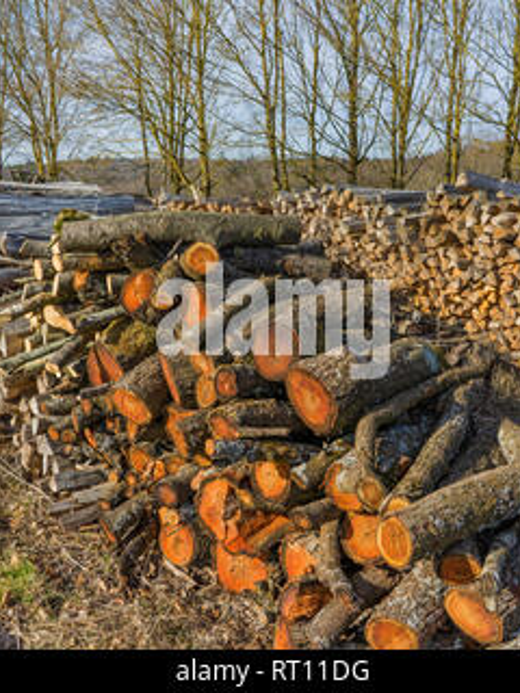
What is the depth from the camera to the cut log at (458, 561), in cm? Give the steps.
Edge pixels: (463, 540), (463, 584)
Actual size across the line of sight: about 17.0 cm
Size in pixels = 584 - 540 = 44 px
Focal length: about 610 px
Depth = focal length * actual size / size in pixels = 610 * 17.0 / 44 = 235.7 cm
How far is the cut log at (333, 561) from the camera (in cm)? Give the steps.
Edge pixels: (327, 521), (344, 601)
Actual size across the line of sight: about 35.8 cm
Size in pixels = sqrt((344 - 327)^2 + (601 - 521)^2) = 82 px
Depth = focal length * actual size / size in pixels = 610 * 35.8 / 82 = 266.3 cm
